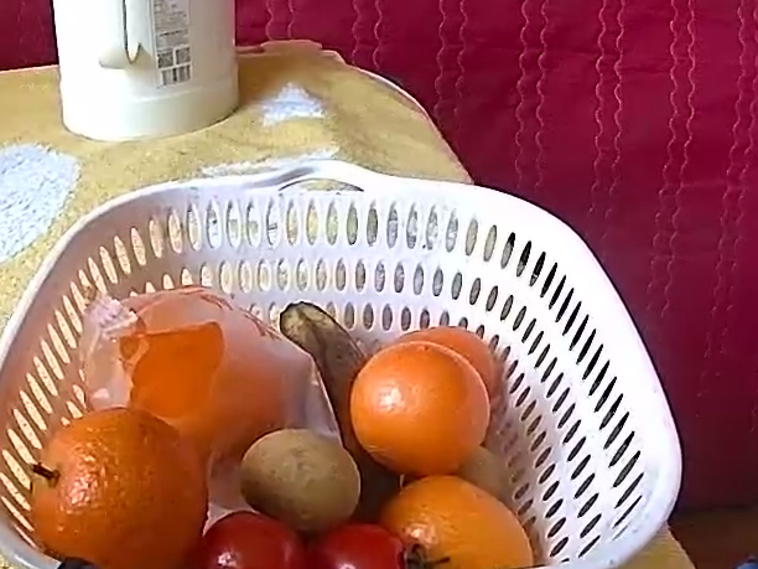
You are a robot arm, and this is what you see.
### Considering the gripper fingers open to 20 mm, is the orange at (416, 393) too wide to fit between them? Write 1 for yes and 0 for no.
1

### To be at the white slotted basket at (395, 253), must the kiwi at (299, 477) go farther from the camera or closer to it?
farther

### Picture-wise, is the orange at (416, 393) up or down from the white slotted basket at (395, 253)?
down

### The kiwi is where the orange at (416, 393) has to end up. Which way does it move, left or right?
left

